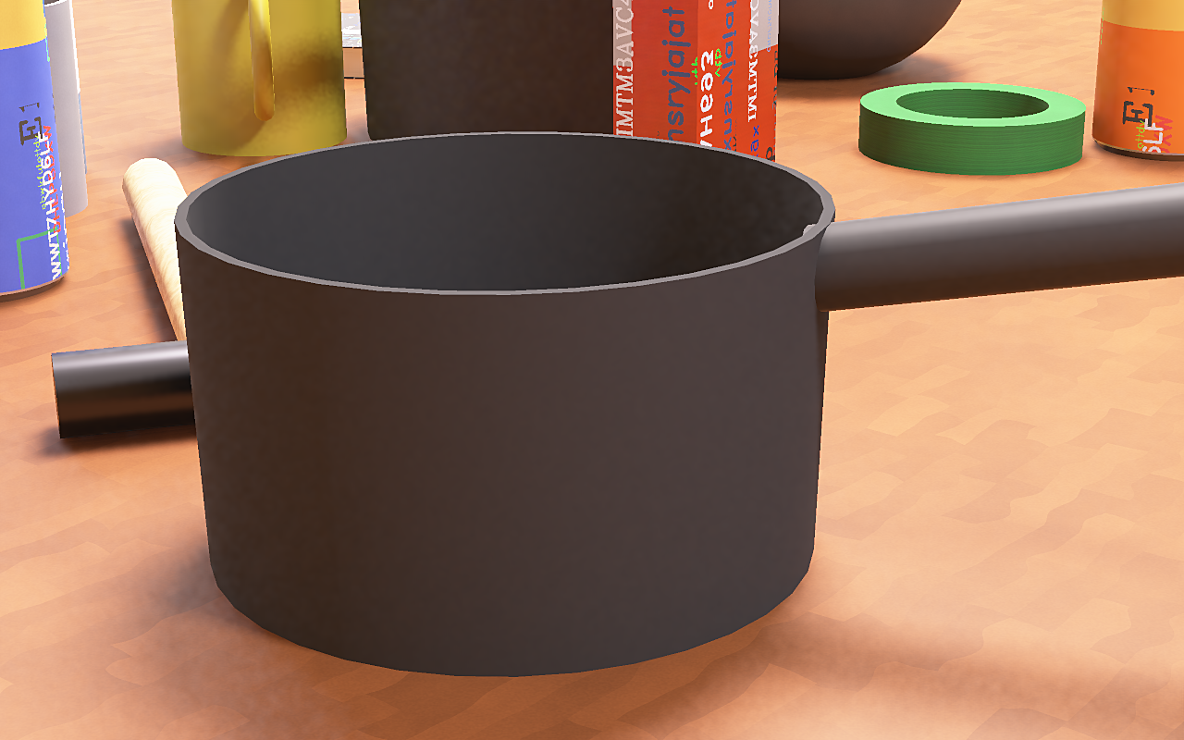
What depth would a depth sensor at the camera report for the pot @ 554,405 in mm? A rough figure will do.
437

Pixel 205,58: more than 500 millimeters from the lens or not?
yes

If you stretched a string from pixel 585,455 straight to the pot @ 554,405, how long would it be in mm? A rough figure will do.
15

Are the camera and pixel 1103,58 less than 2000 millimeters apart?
yes

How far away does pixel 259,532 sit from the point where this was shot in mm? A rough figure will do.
474

